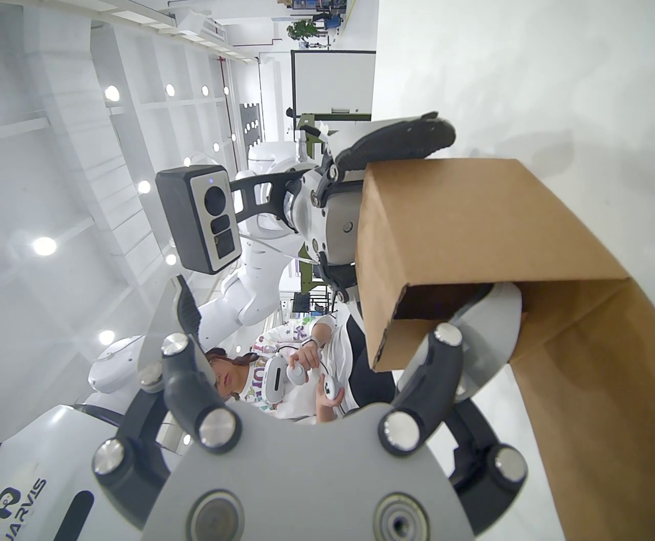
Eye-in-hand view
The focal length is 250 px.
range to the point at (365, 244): 5 inches.
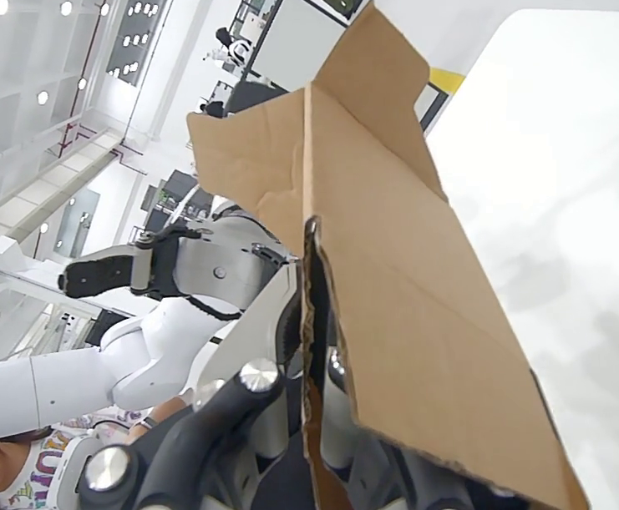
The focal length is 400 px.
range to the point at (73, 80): 252 inches.
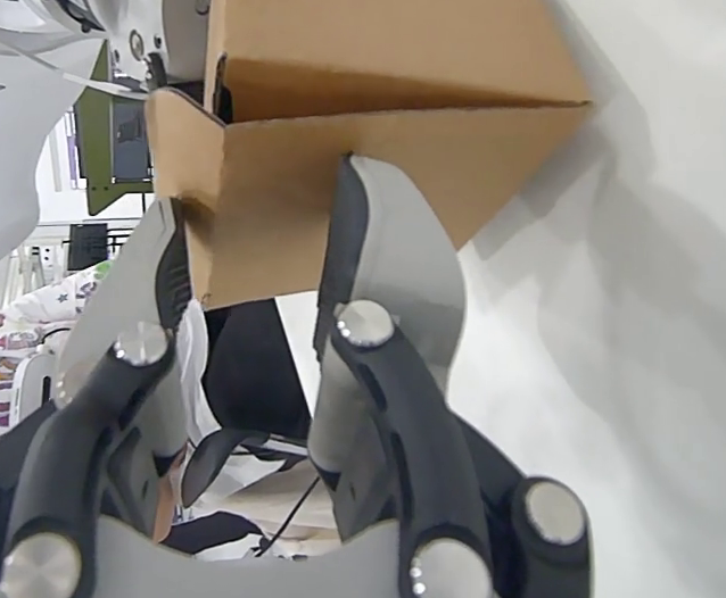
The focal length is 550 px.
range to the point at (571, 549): 3 inches.
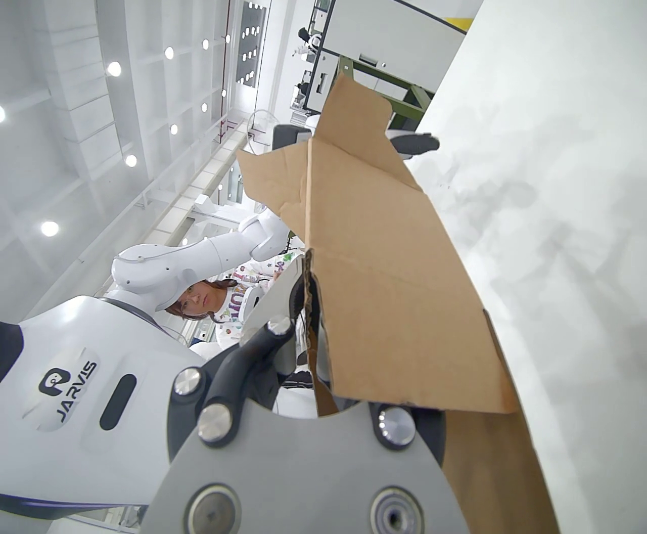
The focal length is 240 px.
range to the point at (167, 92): 184 inches.
